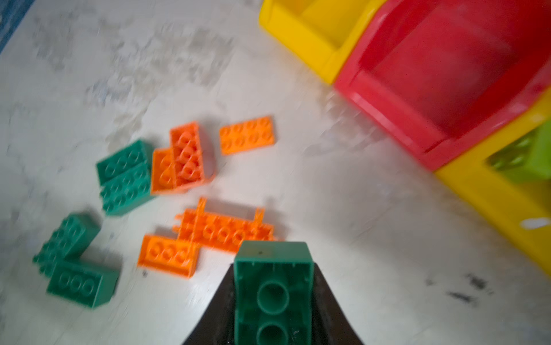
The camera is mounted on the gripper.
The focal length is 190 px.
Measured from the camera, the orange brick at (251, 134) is 9 inches away.
